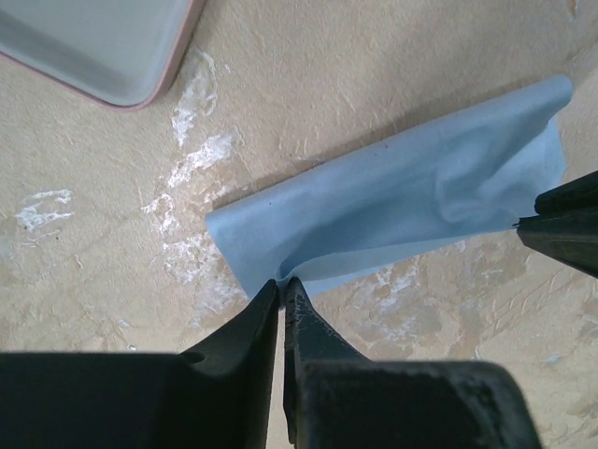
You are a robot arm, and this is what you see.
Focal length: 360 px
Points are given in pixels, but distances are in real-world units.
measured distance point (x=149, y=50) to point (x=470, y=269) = 15.8 centimeters
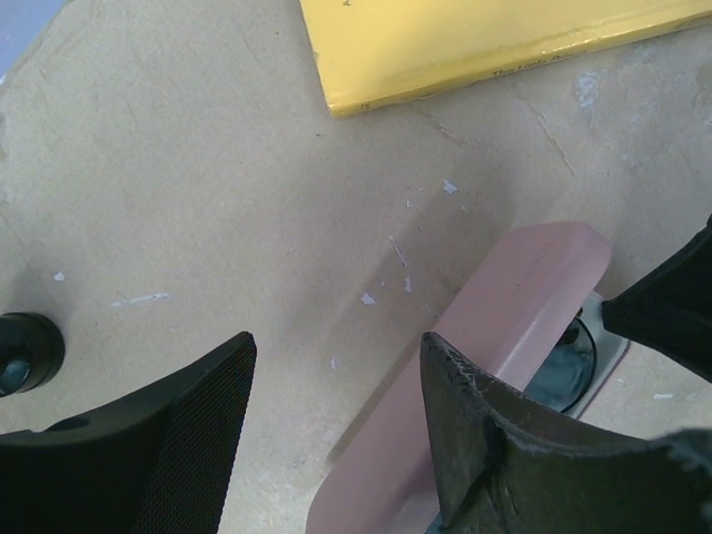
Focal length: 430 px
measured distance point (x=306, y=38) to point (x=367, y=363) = 17.4 centimeters
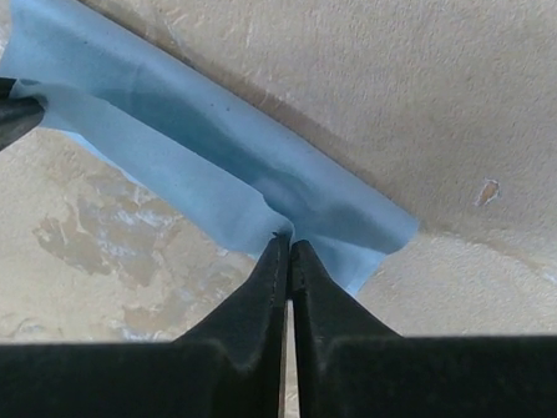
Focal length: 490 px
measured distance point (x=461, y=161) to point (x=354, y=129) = 3.2 centimeters
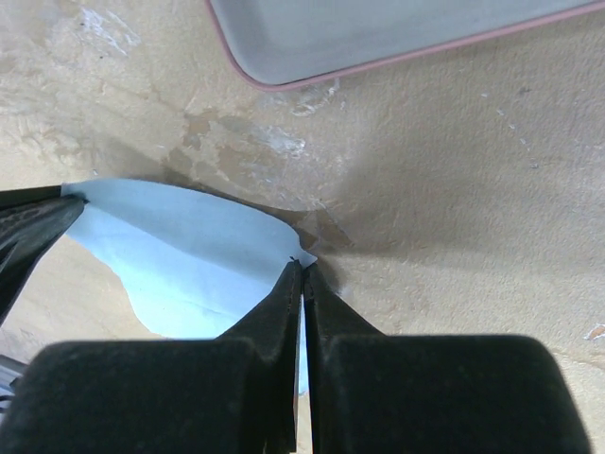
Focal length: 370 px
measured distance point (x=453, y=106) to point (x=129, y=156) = 13.6 centimeters
